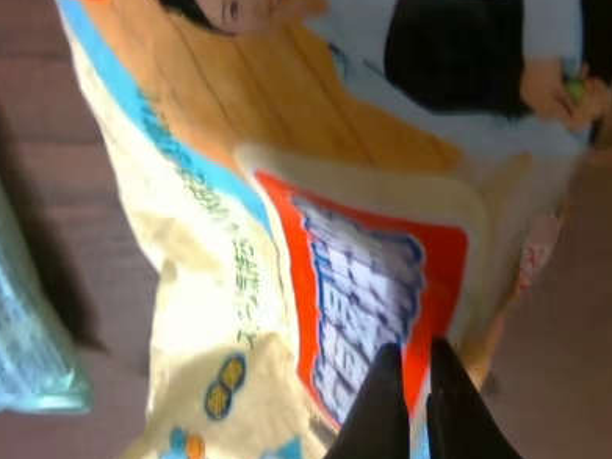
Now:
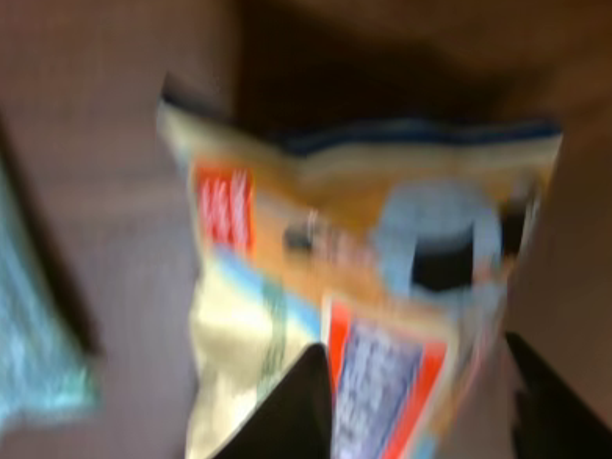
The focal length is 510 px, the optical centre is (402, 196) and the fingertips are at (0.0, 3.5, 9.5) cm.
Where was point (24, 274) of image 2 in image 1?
out of view
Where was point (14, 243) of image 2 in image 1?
out of view
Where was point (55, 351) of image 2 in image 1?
[35, 349]
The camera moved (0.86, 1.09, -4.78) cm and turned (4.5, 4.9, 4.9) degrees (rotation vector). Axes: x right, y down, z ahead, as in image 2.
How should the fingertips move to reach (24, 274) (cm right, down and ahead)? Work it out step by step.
Match in image 1: out of view, so can't triangulate
Depth ≈ 18.0 cm
Right of the camera ≈ -13.5 cm
Down from the camera ≈ 2.8 cm
From the fingertips = (right, down, depth) − fingertips = (-13.5, 2.8, 18.0) − (0.0, 3.5, 9.5) = (-13.5, -0.7, 8.5) cm
Is that point where the fingertips would close? no
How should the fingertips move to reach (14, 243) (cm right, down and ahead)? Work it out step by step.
Match in image 1: out of view, so can't triangulate
Depth ≈ 17.8 cm
Right of the camera ≈ -13.7 cm
Down from the camera ≈ 1.7 cm
From the fingertips = (right, down, depth) − fingertips = (-13.7, 1.7, 17.8) − (0.0, 3.5, 9.5) = (-13.7, -1.8, 8.3) cm
Is that point where the fingertips would close? no
